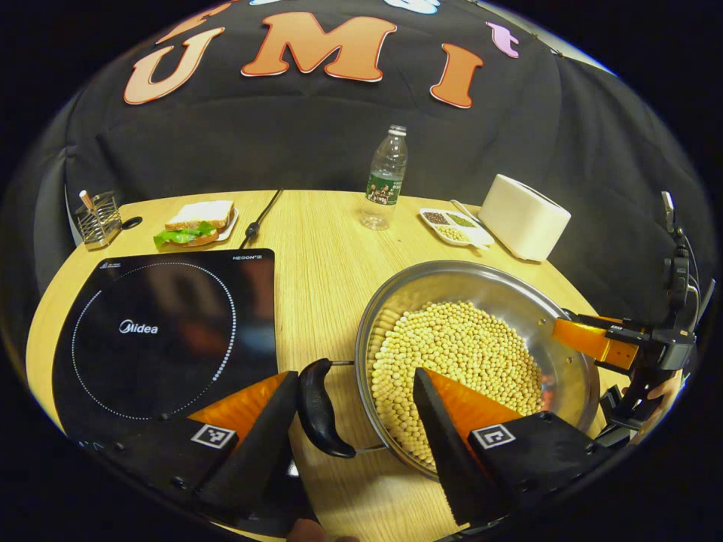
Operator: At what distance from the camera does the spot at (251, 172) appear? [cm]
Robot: 51.1 centimeters
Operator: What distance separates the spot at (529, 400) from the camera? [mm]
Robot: 163 millimeters
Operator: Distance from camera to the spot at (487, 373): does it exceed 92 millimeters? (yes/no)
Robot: yes
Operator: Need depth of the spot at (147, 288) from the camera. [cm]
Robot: 15.6 centimeters
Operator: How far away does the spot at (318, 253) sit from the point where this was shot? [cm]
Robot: 33.0 centimeters
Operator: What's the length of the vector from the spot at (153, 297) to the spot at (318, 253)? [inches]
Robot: 8.8 inches
